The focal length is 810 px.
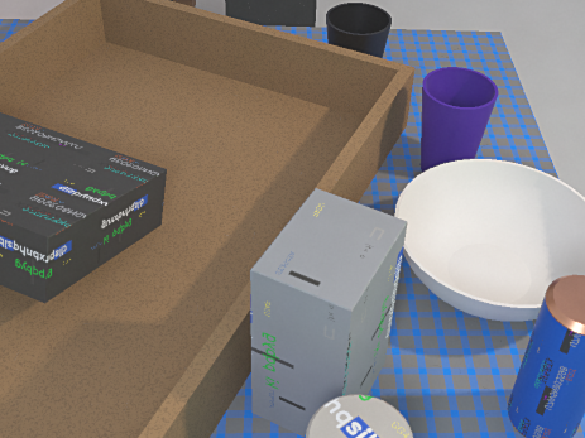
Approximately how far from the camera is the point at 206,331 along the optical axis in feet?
2.185

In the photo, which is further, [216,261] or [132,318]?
[216,261]

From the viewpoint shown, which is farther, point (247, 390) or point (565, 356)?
point (247, 390)

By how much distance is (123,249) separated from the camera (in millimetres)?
703

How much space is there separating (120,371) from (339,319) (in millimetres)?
220

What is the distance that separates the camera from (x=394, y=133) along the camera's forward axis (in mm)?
844

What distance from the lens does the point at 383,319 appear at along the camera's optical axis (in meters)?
0.584

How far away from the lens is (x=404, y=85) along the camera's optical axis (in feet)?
2.681

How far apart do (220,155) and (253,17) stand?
130.4 cm

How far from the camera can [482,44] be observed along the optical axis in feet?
3.343

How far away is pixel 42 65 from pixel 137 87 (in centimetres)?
10.4

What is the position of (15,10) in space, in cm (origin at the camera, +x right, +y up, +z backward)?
(-81.2, 61.2, -238.6)

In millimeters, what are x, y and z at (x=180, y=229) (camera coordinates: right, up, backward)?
(-104, -9, -753)

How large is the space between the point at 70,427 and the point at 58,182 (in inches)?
7.83

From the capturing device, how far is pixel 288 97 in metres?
0.914

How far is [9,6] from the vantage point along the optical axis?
2.401 m
